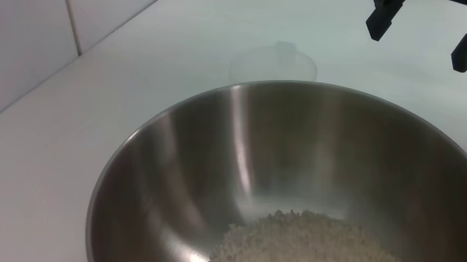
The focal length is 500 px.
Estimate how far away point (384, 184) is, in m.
0.354
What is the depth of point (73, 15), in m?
0.524
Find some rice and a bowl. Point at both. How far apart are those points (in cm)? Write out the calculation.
Rice: at (307, 253), depth: about 34.4 cm
Bowl: at (237, 153), depth: about 37.1 cm
Difference across the image: about 8.2 cm
Depth difference = 37.1 - 34.4 = 2.7 cm
Distance = sqrt(difference across the image^2 + depth difference^2) = sqrt(8.2^2 + 2.7^2) = 8.6 cm
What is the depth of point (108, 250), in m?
0.270
